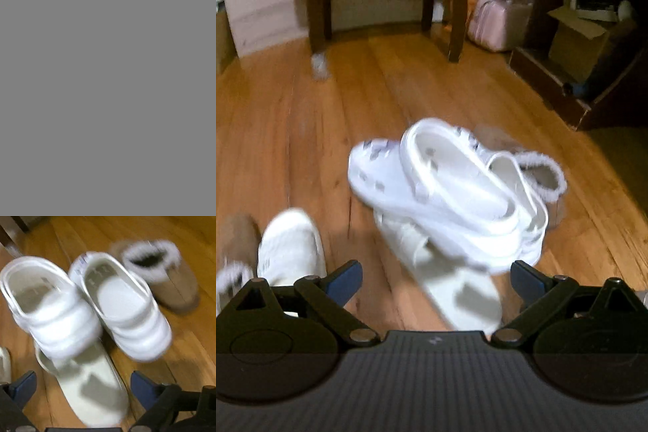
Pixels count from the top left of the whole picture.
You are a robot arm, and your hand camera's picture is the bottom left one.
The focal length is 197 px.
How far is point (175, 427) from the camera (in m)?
0.055
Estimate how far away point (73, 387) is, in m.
0.293
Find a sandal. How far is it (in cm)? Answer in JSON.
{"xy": [93, 390], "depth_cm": 27.1}
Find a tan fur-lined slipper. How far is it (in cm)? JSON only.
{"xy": [164, 271], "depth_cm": 24.9}
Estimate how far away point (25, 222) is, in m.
0.976
